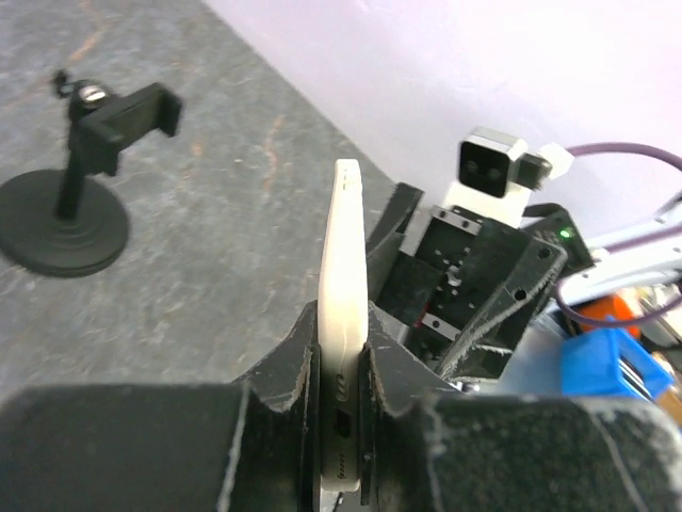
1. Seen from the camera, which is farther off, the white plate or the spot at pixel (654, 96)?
Can't see any white plate
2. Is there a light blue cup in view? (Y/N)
N
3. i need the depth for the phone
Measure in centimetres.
11.3 centimeters
